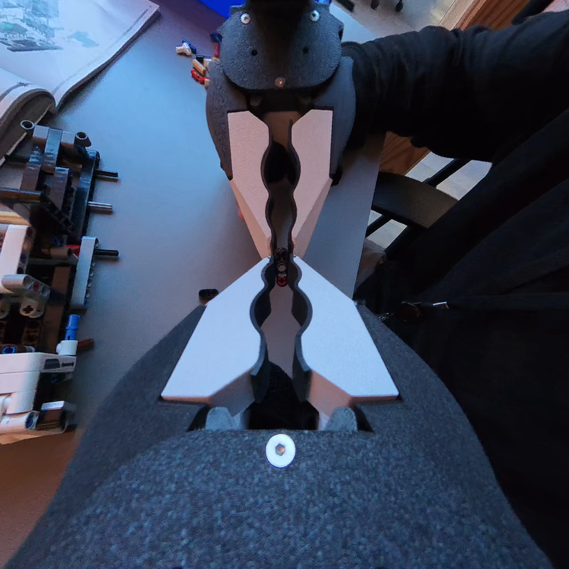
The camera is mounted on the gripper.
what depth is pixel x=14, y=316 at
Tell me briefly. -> Close to 145 millimeters.
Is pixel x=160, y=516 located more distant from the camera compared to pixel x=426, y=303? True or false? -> false
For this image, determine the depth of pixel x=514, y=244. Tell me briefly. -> Roughly 249 millimeters from the viewpoint.
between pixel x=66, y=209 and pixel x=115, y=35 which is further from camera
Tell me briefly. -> pixel x=115, y=35
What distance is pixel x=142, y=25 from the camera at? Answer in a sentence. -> It's 261 millimeters away.
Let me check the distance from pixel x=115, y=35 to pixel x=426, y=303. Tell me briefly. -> 450 millimeters
